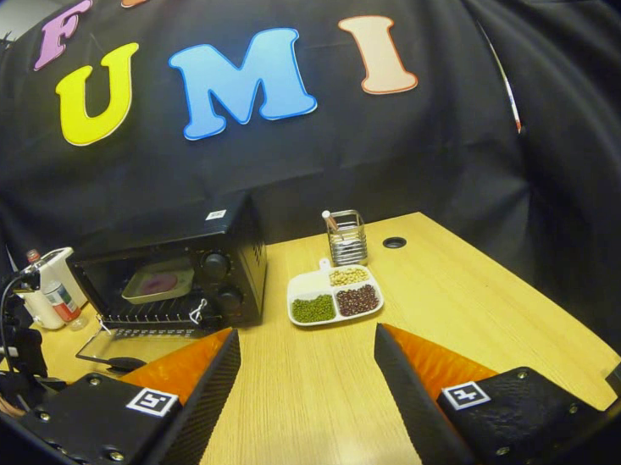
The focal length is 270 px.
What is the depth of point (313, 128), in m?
0.60
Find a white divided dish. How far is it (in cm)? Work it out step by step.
Position in the image: (308, 286)
Edges: (287, 297), (377, 282)
Apparent span = √((377 − 287)² + (297 − 282)²) = 91 px
Real span ≈ 15.3 cm
Distance from the camera = focal length × real span ÷ apparent span = 270 × 15.3 ÷ 91 = 45.4 cm
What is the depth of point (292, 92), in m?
0.56
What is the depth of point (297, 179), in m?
0.63
